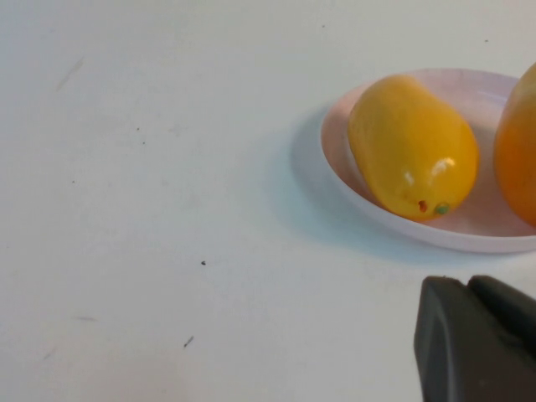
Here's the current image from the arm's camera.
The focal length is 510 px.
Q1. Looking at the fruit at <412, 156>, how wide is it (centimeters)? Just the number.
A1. 6.5

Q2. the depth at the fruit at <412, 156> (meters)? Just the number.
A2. 0.275

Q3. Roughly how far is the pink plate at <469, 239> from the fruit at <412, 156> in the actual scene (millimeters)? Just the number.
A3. 53

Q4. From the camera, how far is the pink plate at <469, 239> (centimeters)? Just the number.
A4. 27.2

